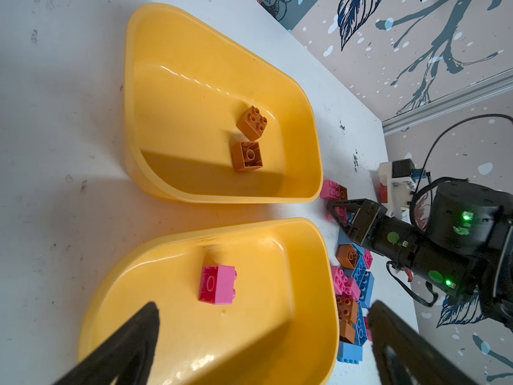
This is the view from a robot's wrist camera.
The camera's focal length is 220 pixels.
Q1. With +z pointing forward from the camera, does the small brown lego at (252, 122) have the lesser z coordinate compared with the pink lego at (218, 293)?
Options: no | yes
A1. no

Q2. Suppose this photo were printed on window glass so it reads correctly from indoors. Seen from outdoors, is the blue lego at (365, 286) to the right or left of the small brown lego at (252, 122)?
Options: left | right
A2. left

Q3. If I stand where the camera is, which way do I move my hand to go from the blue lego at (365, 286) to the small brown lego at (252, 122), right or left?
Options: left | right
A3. left

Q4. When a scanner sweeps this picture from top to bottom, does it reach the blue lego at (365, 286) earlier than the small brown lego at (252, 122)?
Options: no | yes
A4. no

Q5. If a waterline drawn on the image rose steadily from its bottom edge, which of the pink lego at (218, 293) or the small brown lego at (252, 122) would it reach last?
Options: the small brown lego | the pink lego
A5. the small brown lego

